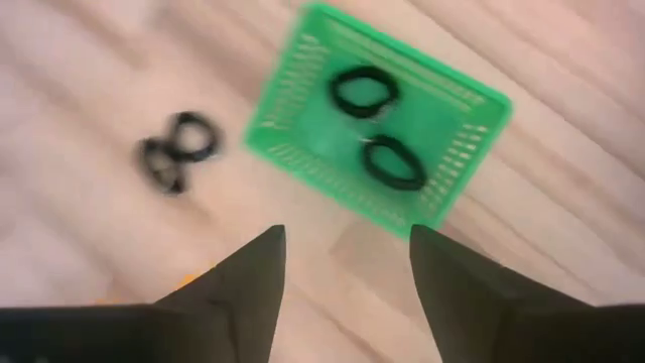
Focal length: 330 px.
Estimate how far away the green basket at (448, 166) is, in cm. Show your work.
Real size ≈ 15.2 cm
Opposite edges: (273, 73), (471, 175)
Apparent size = sqrt((471 - 273)^2 + (175 - 73)^2) = 223 px
Distance from the camera = focal length * real size / apparent size = 330 * 15.2 / 223 = 22.5 cm
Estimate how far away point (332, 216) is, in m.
0.297
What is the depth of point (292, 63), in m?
0.235
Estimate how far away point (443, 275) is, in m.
0.083
